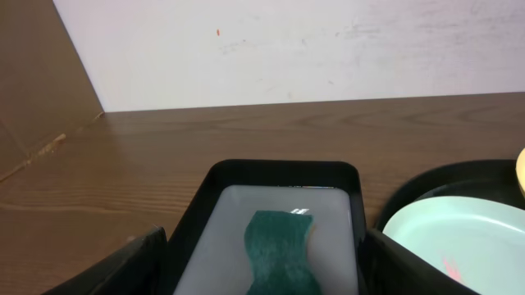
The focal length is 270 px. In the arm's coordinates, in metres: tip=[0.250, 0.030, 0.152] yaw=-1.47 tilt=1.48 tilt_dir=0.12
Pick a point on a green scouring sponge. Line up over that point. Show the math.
Green scouring sponge: pixel (277, 229)
Spot straight below the gripper: below the image
Offset right in the image ≈ 0.000 m
Offset up in the image ≈ 0.120 m
Image right, in the arm's axes = (cos(yaw), sin(yaw)) = (cos(-1.47), sin(-1.47)) = (0.101, -0.995)
Image up, in the arm's axes = (-sin(yaw), cos(yaw)) = (0.995, 0.101)
Move = offset right · image right + offset up · image up = 0.000 · (0.101, -0.995) + 0.120 · (0.995, 0.101) = (0.119, 0.012) m
Target = tip + move = (0.250, 0.030) + (0.119, 0.012) = (0.369, 0.042) m
Length of the move = √(0.119² + 0.012²) = 0.120 m
Already lined up (within 0.02 m)? 0.120 ≥ 0.02, so no
